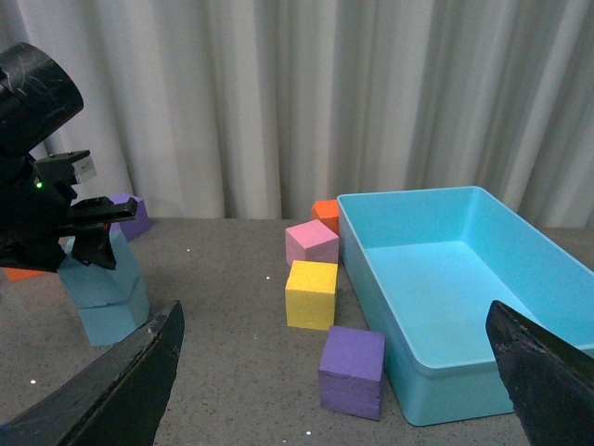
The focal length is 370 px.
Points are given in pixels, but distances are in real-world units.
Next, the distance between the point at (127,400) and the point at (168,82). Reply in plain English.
The estimated distance from the point at (168,82) to the point at (127,400) is 60.3 centimeters.
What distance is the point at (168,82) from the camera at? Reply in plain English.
Seen from the camera, the point at (168,82) lies at a depth of 58.6 centimeters.
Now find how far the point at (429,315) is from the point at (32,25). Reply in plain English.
A string stretched from the point at (32,25) to the point at (429,315) would measure 70.4 centimeters.
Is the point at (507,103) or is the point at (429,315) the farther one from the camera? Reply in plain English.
Comparing the point at (429,315) and the point at (507,103), the more distant object is the point at (507,103).
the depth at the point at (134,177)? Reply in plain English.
Along the camera's viewing axis, the point at (134,177) is 70.9 centimeters out.
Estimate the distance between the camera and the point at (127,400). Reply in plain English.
The depth of the point at (127,400) is 7.2 centimeters.
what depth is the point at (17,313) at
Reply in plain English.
The photo places the point at (17,313) at a depth of 49.9 centimeters.
